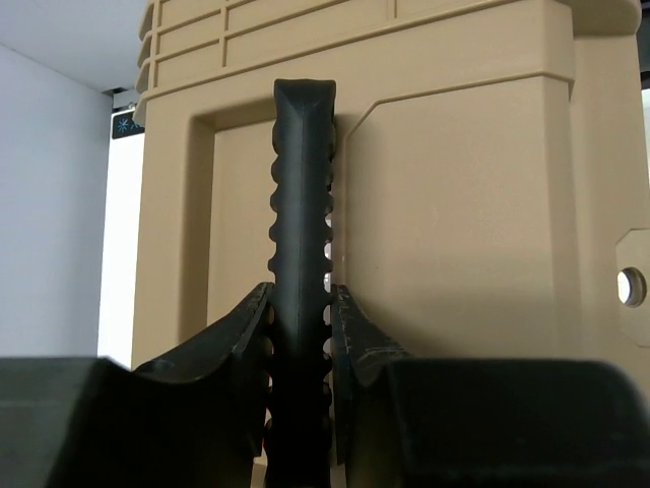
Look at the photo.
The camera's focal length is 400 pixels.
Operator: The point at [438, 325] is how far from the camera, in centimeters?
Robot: 14.0 centimeters
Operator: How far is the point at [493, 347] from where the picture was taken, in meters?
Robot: 0.133 meters
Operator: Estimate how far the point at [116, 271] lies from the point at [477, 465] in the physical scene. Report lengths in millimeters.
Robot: 560 millimeters
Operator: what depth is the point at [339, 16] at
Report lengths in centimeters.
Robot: 16.9 centimeters
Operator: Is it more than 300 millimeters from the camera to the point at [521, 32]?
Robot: no
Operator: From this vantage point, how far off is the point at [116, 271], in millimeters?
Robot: 517 millimeters
